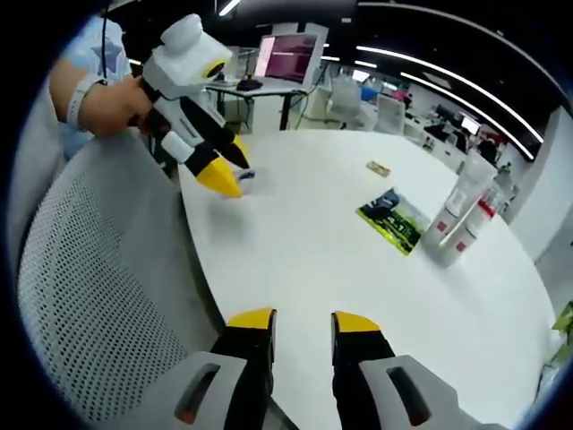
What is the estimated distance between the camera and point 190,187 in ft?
0.93

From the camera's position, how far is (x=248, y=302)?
177 mm

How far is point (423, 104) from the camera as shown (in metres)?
3.70

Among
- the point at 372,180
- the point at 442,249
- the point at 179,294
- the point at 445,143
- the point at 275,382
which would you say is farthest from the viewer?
the point at 445,143

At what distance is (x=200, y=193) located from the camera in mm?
278

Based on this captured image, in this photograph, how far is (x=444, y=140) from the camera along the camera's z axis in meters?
1.77

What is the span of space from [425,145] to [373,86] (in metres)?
3.56

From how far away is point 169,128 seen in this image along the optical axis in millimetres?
125

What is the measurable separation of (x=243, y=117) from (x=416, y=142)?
1.89 metres

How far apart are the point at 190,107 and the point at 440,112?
596.6cm

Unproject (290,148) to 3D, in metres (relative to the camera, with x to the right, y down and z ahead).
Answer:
(-0.021, -0.193, 0.452)

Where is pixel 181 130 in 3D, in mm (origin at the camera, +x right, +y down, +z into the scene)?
(-106, -85, 131)

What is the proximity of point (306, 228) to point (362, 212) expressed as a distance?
0.11 m

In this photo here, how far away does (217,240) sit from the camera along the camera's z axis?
223 mm

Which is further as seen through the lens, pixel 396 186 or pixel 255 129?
pixel 255 129

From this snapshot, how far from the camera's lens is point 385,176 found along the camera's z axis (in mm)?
444

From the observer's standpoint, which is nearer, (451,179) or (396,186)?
(396,186)

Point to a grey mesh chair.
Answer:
(98,296)
